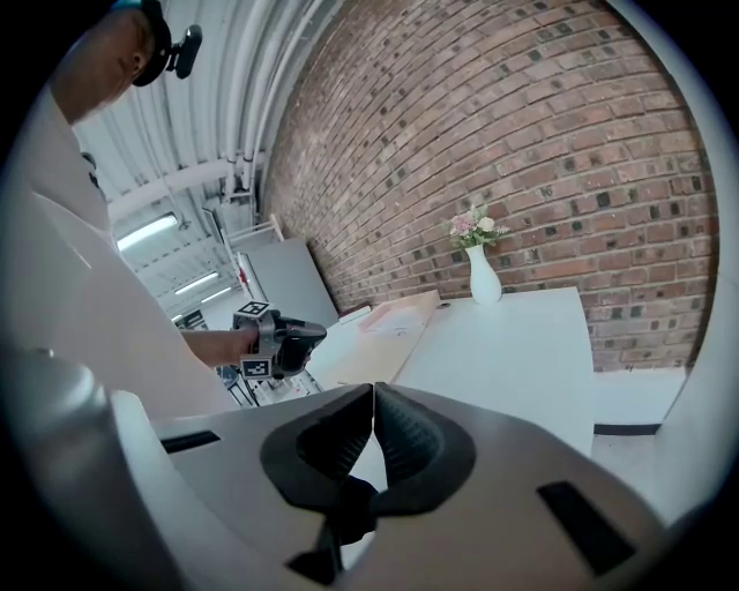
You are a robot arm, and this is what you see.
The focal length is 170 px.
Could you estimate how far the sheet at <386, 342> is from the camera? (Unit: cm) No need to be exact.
Maybe 69 cm.
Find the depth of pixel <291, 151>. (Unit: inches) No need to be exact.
Depth: 52 in.
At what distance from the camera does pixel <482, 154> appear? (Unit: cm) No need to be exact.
47 cm, roughly.
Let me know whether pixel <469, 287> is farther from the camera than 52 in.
no
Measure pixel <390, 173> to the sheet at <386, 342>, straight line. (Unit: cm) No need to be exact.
Straight line: 81 cm.
